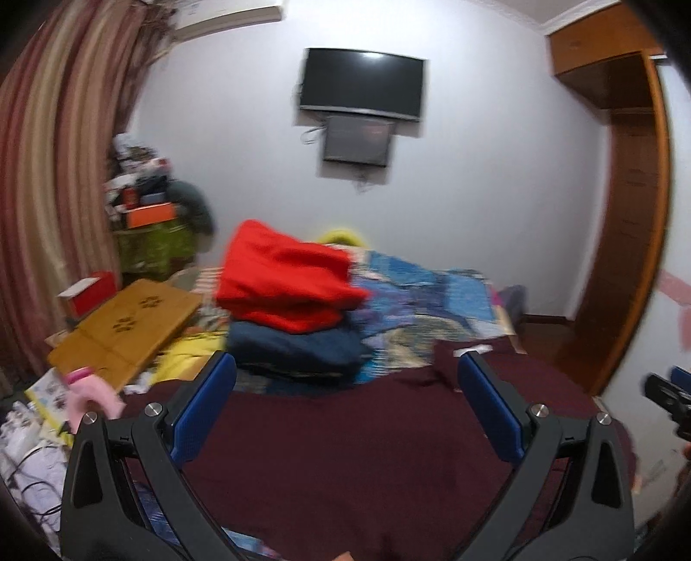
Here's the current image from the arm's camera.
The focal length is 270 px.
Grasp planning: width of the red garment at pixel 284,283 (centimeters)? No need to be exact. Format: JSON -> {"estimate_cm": 25}
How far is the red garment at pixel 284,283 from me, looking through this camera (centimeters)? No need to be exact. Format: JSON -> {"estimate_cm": 42}
